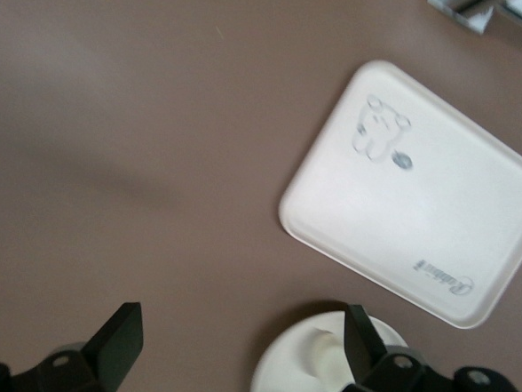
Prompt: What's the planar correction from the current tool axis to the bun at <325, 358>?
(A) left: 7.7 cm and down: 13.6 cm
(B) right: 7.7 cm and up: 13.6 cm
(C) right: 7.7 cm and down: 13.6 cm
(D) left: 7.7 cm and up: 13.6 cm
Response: C

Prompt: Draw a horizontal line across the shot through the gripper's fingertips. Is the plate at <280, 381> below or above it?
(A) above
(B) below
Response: B

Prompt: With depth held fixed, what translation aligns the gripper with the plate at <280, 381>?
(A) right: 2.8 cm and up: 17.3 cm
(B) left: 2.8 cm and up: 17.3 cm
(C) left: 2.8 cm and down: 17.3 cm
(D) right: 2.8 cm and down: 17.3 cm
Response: D

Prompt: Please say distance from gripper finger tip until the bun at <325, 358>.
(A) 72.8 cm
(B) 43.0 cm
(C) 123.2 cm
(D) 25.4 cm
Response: D

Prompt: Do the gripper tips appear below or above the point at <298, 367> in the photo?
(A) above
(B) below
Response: A

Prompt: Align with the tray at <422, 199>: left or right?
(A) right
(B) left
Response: A

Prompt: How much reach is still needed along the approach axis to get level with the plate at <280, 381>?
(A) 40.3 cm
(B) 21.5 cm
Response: B

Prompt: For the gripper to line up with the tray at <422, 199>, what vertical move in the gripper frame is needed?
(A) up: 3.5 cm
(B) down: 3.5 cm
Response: A

